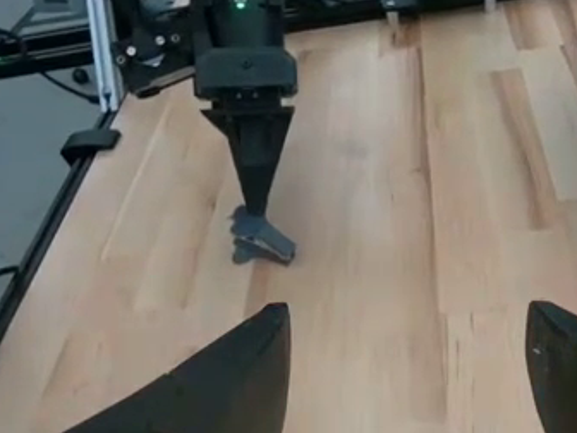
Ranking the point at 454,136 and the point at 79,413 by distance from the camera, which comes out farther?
the point at 454,136
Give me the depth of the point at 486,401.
31.1cm
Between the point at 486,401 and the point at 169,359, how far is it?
21.5cm
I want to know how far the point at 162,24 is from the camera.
37.4cm
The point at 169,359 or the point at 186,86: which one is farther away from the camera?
the point at 186,86
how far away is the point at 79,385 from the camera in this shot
40.4cm
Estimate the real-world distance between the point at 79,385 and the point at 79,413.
2.2cm
